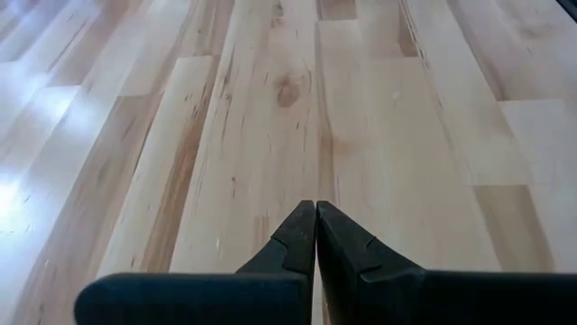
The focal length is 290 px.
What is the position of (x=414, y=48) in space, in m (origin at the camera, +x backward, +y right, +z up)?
(-0.255, 0.109, 0.102)

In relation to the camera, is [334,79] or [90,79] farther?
[90,79]

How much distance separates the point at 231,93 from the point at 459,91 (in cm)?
18.1

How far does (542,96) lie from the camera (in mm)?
212

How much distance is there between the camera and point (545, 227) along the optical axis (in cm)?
16.0

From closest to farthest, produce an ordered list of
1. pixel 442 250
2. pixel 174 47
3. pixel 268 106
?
pixel 442 250, pixel 268 106, pixel 174 47

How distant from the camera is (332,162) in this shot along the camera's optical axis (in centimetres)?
19.7

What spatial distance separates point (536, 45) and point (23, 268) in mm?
409

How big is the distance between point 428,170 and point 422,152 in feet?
0.05

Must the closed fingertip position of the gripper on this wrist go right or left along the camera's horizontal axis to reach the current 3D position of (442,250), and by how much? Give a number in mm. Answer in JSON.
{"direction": "right", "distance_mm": 73}

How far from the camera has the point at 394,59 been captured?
0.25 metres

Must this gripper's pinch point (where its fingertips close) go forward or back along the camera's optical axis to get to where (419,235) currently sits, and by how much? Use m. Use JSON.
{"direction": "forward", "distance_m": 0.055}

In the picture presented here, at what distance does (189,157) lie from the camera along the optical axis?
211mm

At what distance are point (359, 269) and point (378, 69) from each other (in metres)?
0.22

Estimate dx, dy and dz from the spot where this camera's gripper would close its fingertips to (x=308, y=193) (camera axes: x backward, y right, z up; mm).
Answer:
(-76, 2, 1)

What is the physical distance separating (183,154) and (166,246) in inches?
2.67

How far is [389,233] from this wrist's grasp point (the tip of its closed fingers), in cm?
7.6

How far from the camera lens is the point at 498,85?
22.2cm

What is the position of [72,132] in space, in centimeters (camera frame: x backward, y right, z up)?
(-23.8, -17.9, 2.7)

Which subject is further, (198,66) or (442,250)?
(198,66)

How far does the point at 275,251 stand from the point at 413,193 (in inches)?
5.39

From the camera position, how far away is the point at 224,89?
248 millimetres

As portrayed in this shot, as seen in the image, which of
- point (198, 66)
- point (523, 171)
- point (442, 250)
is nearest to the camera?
point (442, 250)

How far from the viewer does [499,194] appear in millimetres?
173

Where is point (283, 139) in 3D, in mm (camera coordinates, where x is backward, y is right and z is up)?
(-212, -5, 19)

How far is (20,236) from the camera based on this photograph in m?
0.19

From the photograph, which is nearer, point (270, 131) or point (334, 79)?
point (270, 131)
